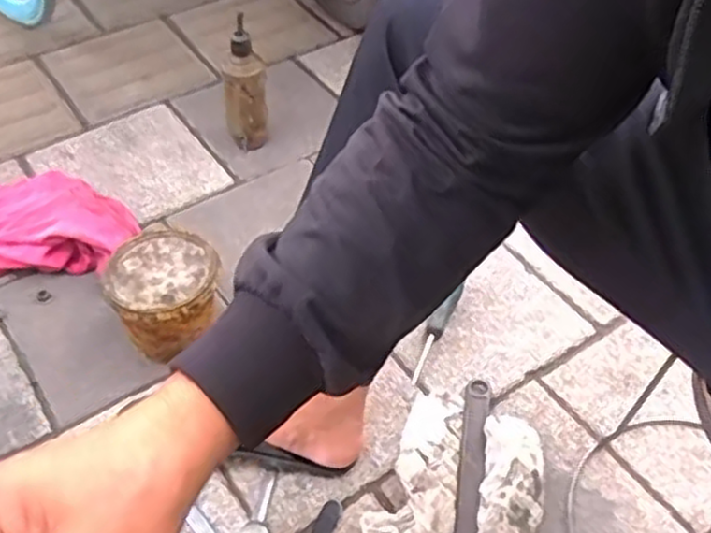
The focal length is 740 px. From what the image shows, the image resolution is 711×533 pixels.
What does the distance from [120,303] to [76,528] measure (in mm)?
544

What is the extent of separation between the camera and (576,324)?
97.4cm

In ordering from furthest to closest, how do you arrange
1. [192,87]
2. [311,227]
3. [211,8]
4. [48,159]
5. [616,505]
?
[211,8] > [192,87] > [48,159] > [616,505] > [311,227]

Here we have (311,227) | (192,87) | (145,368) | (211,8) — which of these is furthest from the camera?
(211,8)

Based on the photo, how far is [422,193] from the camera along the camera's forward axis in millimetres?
386

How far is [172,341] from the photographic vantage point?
86.5 cm

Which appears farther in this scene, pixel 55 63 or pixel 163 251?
pixel 55 63

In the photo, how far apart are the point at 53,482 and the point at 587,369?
0.74 metres

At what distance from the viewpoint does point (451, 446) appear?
0.83 m

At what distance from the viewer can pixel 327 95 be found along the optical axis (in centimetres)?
136.2

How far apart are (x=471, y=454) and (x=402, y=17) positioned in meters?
0.50

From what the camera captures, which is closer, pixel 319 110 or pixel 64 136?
pixel 64 136

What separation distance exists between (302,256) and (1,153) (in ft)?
3.05

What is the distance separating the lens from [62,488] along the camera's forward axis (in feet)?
1.04

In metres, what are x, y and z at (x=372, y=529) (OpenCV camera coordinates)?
(0.018, 0.271, 0.759)

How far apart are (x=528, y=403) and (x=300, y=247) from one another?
1.918ft

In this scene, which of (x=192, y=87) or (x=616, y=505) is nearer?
(x=616, y=505)

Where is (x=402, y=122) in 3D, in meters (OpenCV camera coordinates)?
(0.025, -0.076, 0.389)

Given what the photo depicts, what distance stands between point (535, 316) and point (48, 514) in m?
0.76

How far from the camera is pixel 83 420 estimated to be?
0.85 m

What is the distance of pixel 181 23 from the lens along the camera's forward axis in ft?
4.58

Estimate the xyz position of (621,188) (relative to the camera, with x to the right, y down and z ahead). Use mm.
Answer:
(193, -57, 535)

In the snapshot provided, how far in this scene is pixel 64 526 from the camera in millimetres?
308
